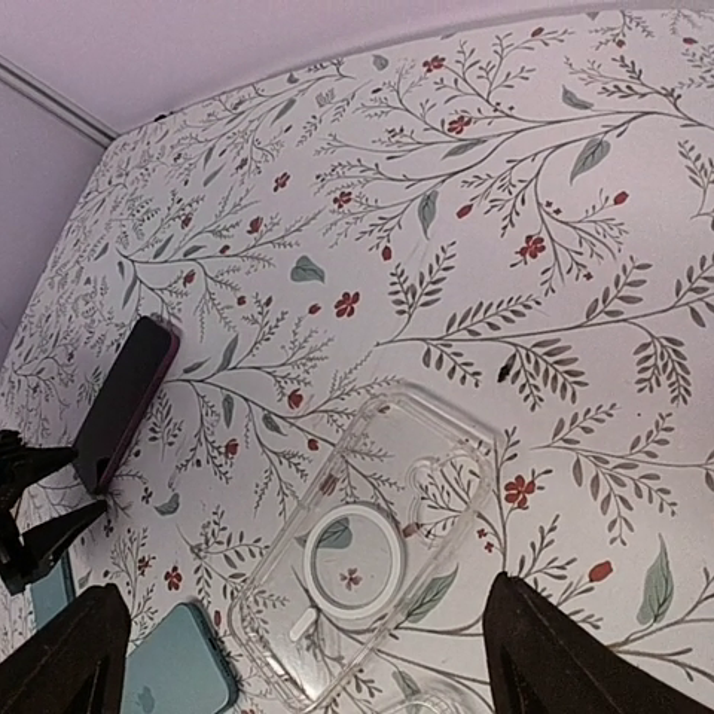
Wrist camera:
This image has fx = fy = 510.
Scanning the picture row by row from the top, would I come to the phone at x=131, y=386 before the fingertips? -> Yes.
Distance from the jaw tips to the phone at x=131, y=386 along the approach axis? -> Approximately 27.9 cm.
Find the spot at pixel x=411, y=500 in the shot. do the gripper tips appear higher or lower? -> Lower.
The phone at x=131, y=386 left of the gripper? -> Yes.
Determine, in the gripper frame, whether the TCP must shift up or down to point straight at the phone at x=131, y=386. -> Down.
